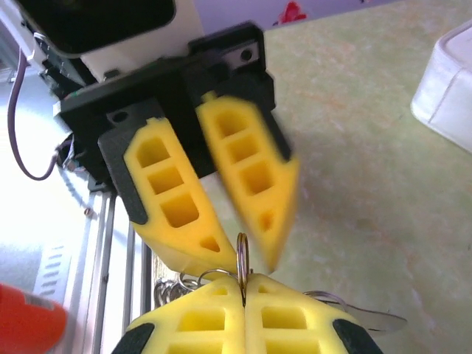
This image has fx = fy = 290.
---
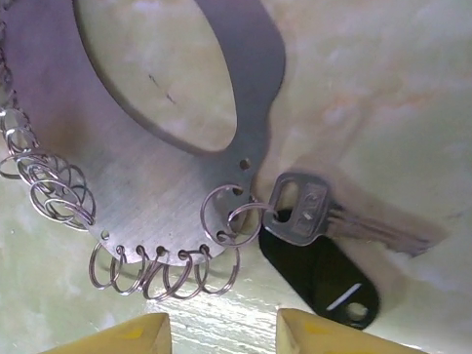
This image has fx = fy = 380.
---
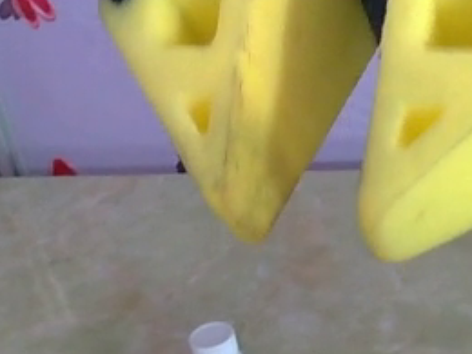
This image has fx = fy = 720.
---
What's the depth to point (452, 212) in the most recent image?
8.9 cm
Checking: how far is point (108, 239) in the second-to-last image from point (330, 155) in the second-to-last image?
10.3 cm
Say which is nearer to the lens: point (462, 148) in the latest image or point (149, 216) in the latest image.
point (462, 148) in the latest image
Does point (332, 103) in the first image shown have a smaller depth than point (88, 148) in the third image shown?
yes
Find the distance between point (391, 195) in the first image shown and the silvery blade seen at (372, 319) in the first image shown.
14.2 cm
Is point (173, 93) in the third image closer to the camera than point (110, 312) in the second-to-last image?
yes
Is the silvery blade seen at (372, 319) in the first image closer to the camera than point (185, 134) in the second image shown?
no
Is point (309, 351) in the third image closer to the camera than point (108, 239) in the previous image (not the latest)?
no
